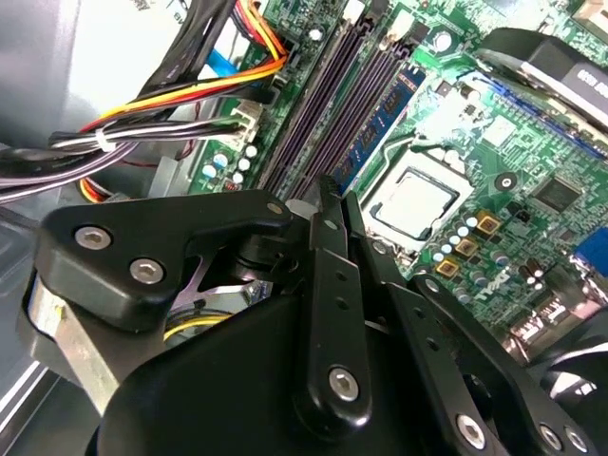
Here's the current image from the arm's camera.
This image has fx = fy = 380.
Operator: How far away from the viewer does the ram at 380,128 sit (centimetres)? Return JSON.
Robot: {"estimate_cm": 16.1}
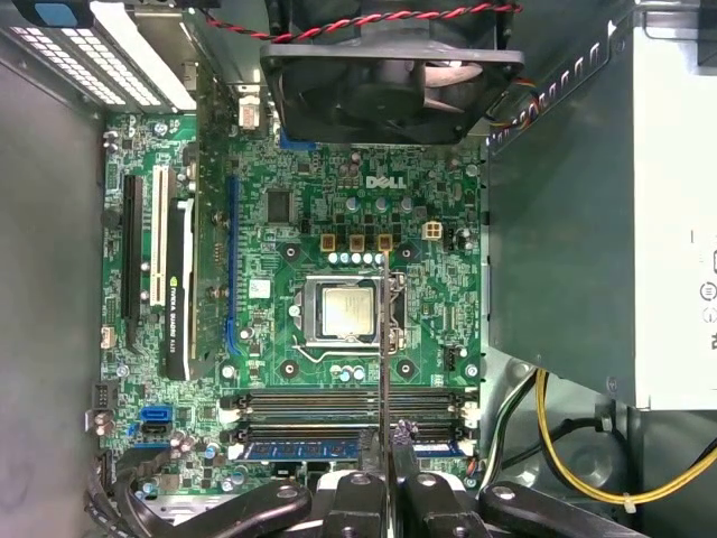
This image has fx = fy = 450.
Operator: How far away from the viewer does the processor socket at 342,313 sit (centimetres)? Return JSON.
Robot: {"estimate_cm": 28.3}
